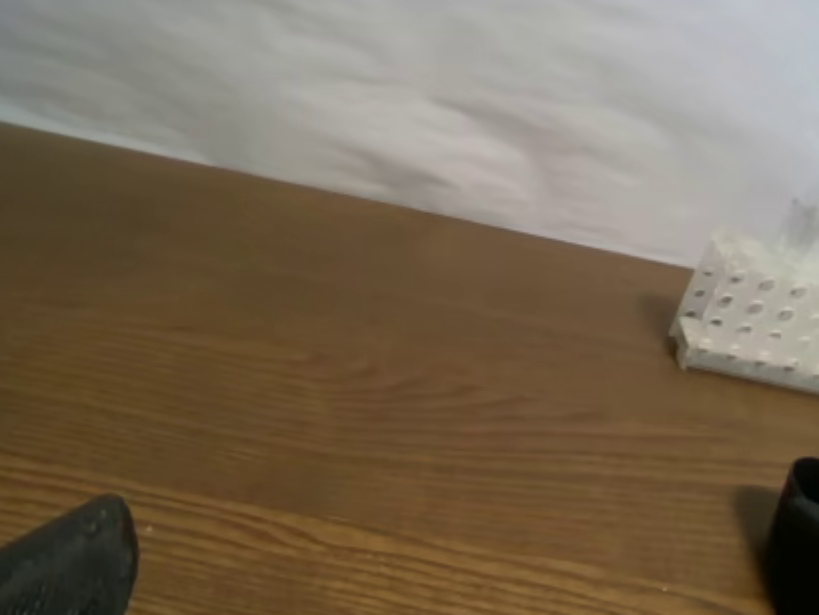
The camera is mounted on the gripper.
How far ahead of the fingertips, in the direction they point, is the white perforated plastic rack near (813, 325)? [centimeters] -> 34.4 cm.
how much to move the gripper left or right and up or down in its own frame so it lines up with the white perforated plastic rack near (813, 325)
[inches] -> 9.3 in right / 5.8 in down.
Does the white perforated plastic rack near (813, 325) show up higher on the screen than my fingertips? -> Yes.
